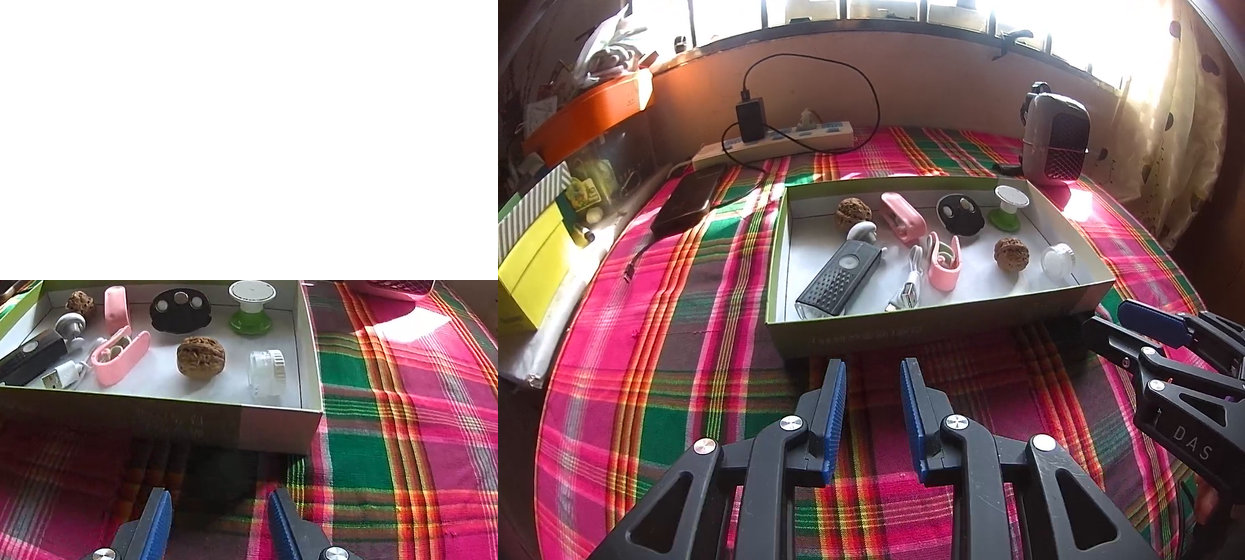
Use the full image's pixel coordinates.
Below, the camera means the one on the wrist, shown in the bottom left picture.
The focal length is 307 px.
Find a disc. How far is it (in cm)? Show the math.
Pixel: (179, 310)
Edges: (149, 311), (211, 311)
Size in pixels = 211 − 149 = 62 px
True size ≈ 4.7 cm
Distance from the camera = focal length × true size ÷ size in pixels = 307 × 4.7 ÷ 62 = 23.3 cm
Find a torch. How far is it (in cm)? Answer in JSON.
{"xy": [27, 359], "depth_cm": 18.2}
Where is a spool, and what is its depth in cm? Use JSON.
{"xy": [252, 305], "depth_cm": 20.7}
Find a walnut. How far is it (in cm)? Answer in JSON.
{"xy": [80, 302], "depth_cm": 22.2}
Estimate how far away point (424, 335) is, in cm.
24.0
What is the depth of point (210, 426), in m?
0.147
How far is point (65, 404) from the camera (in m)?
0.150
